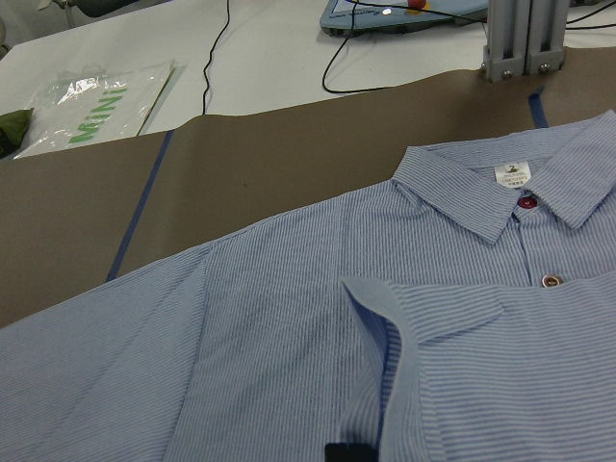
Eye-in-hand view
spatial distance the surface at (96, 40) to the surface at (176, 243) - 92 centimeters
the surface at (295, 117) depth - 49 centimeters
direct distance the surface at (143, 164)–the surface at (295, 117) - 19 centimeters
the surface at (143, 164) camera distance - 52 centimeters
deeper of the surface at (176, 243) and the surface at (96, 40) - The surface at (96, 40)
